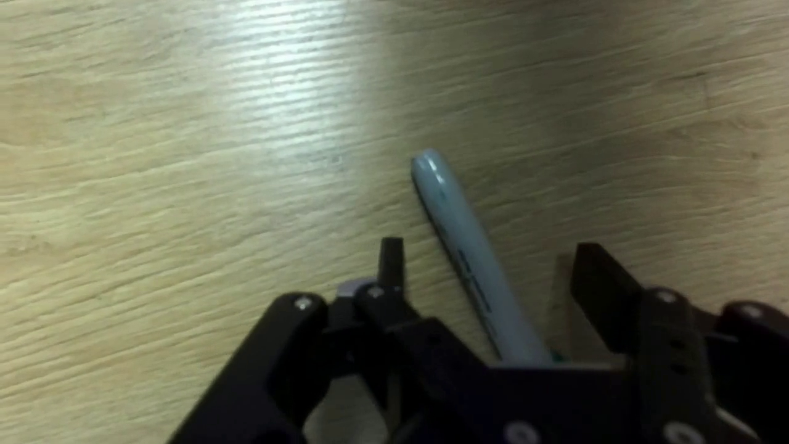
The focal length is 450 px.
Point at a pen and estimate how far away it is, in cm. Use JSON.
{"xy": [519, 344], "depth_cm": 16.5}
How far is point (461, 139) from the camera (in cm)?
18.3
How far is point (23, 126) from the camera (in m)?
0.17
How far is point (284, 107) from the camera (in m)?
0.18
